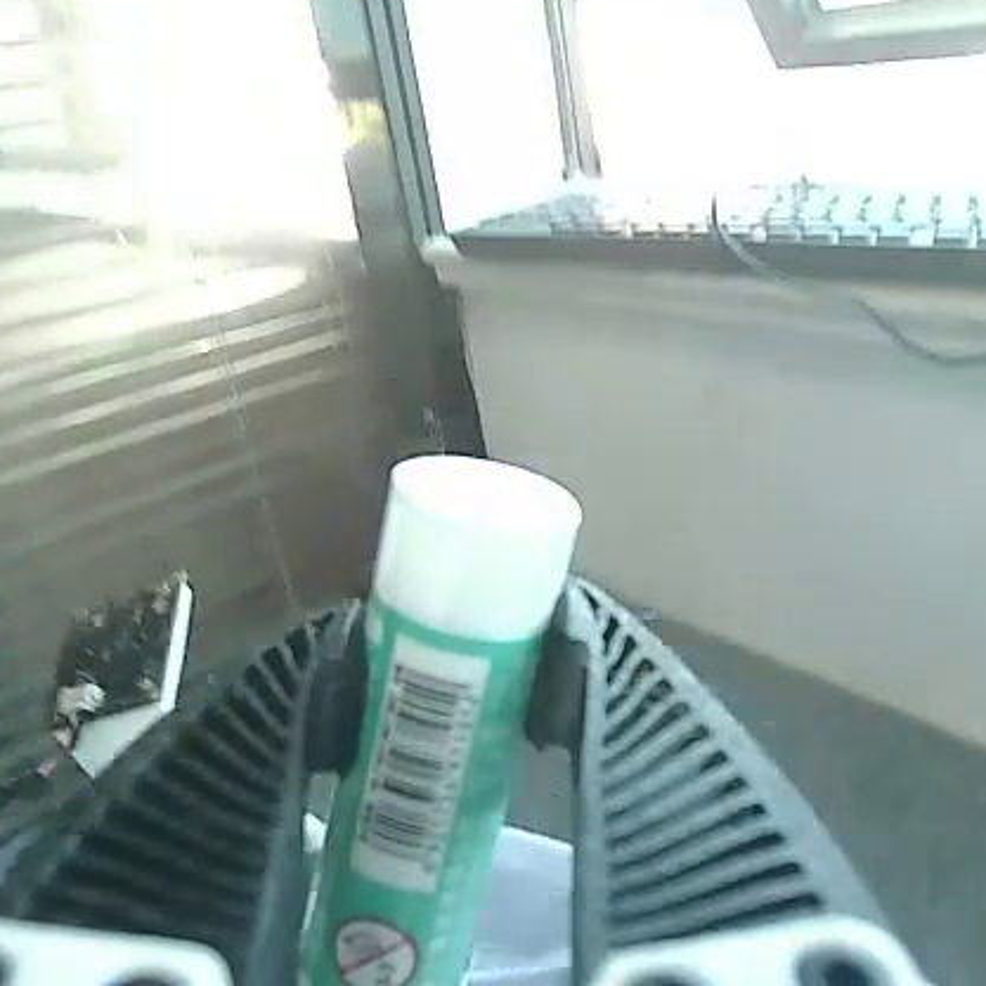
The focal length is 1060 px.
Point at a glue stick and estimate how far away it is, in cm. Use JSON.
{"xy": [429, 715], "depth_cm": 11.9}
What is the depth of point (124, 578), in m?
0.72
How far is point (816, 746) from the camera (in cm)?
64.2
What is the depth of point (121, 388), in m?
0.69
